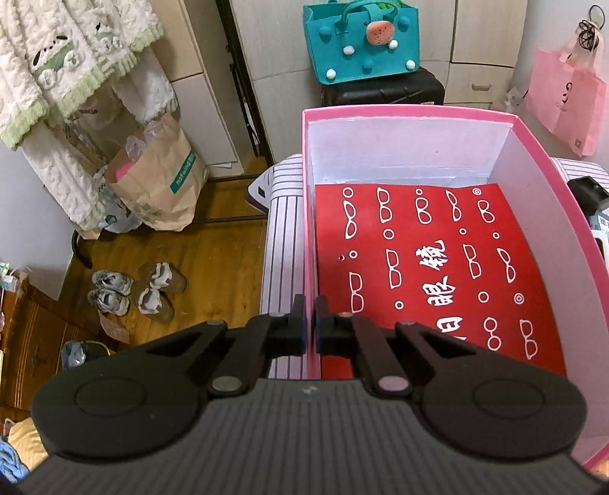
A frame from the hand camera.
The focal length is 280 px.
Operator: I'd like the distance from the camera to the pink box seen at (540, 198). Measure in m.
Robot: Estimated at 0.182 metres.
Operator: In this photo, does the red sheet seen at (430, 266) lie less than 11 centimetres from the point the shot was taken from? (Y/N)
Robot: N
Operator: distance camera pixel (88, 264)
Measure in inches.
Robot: Pixel (88, 264) sits about 44.9 inches away.
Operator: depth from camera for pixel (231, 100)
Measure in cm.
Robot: 108.9 centimetres or so.
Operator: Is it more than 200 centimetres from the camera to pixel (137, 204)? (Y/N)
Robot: N
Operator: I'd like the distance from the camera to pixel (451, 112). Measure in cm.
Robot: 20.8 centimetres.
